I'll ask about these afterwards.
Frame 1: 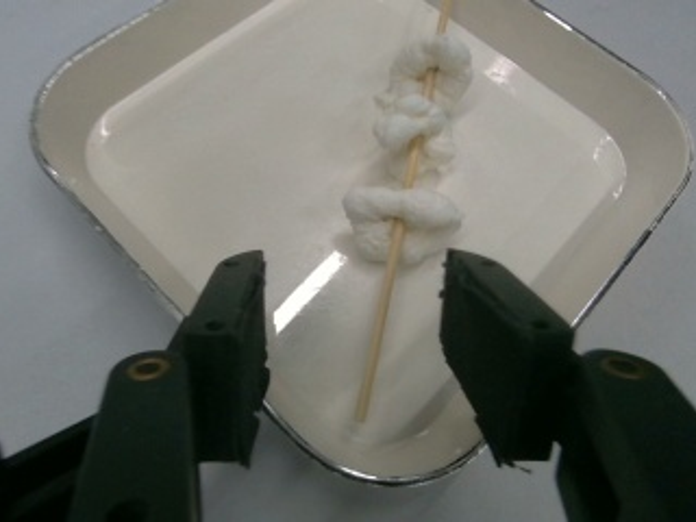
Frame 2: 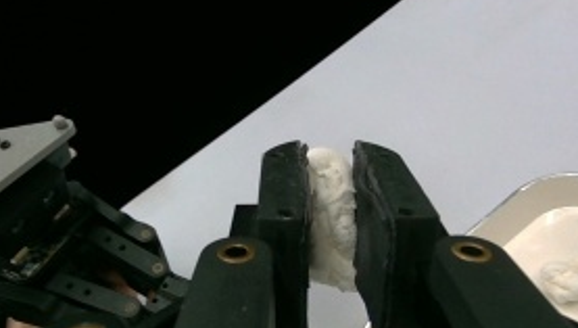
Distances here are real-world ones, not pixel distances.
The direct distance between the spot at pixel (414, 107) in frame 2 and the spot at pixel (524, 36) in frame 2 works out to 102mm.
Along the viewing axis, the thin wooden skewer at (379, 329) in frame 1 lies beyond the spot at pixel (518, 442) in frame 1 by 56mm.
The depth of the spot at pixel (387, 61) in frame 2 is 444mm.
